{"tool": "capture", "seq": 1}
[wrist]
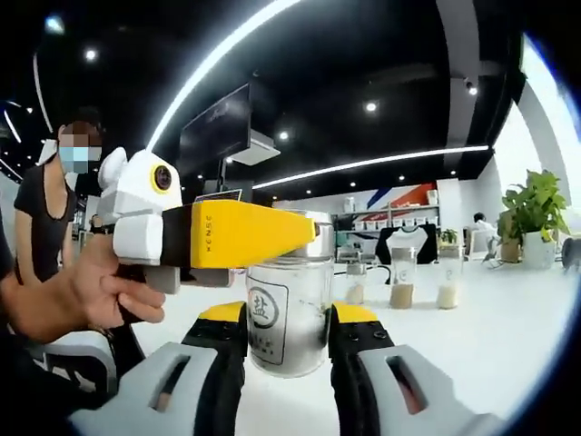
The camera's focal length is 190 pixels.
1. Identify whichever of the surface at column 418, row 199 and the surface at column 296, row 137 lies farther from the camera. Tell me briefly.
The surface at column 418, row 199, I'd say.
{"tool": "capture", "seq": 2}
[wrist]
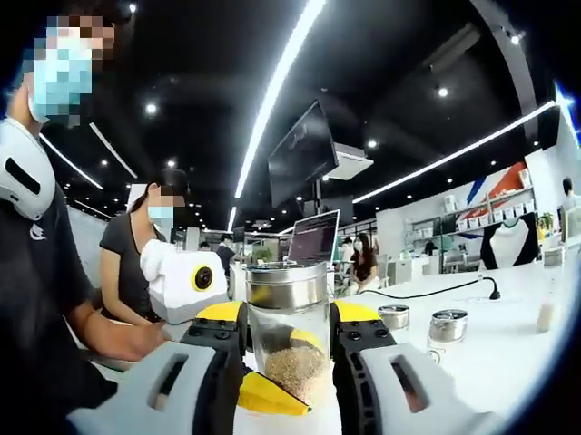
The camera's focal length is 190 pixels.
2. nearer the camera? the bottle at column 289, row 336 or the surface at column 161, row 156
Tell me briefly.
The nearer one is the bottle at column 289, row 336.
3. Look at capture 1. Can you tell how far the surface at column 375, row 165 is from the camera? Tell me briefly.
About 4.48 m.
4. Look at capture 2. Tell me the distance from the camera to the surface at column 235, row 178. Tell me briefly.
I'd estimate 4.56 m.
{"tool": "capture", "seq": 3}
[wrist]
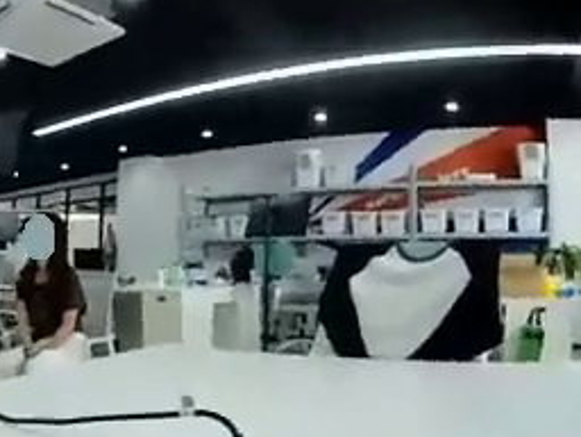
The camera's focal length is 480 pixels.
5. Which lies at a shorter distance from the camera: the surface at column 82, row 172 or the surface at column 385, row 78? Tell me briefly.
The surface at column 385, row 78 is in front.
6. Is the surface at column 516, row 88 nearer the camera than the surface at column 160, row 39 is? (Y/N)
N
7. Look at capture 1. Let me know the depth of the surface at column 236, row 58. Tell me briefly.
The surface at column 236, row 58 sits about 1.76 m away.
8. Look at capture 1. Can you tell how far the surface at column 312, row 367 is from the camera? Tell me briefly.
Around 0.08 m.
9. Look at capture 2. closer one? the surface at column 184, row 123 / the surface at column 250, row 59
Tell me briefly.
The surface at column 250, row 59 is in front.
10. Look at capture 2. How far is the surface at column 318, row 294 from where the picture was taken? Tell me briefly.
The depth is 0.09 m.
